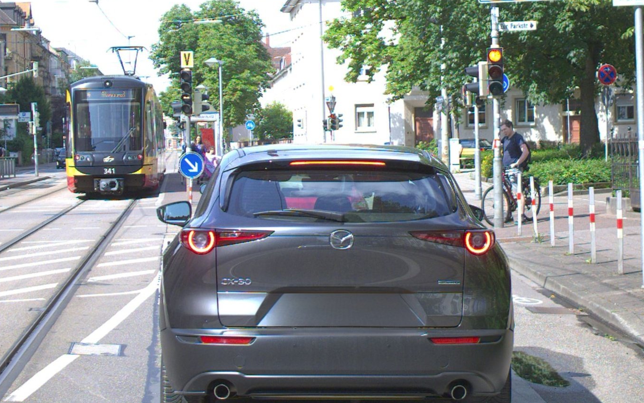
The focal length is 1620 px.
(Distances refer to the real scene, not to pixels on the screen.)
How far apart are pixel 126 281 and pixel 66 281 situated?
2.20ft

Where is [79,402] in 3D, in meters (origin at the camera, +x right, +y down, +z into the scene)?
(-1.43, 1.18, 9.61)

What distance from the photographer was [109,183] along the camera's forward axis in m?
45.5

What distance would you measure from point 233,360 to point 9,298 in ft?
29.1

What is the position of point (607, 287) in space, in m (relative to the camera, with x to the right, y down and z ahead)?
(2.91, 0.87, 16.59)

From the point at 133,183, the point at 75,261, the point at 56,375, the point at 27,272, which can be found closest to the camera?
the point at 56,375

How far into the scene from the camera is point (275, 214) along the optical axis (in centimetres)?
832

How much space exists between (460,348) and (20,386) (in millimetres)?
3600

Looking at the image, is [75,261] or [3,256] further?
[3,256]

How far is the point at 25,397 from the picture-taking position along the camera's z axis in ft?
32.2

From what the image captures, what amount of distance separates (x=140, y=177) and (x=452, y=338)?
126 feet

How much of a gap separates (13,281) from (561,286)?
6.07 m

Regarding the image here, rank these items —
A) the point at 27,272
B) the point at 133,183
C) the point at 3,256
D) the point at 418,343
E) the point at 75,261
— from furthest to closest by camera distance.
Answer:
the point at 133,183, the point at 3,256, the point at 75,261, the point at 27,272, the point at 418,343

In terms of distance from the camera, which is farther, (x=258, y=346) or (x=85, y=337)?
(x=85, y=337)

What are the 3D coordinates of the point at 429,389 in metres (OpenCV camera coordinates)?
(0.51, 0.88, 7.69)

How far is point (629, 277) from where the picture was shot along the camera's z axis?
56.9 ft

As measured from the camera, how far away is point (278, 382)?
7644mm

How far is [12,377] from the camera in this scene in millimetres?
10785

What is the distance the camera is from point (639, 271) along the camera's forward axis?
1737cm

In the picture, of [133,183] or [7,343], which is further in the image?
[133,183]

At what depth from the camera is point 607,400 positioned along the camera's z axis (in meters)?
10.2

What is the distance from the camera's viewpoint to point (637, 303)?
15.1 metres

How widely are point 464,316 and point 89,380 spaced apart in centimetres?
364
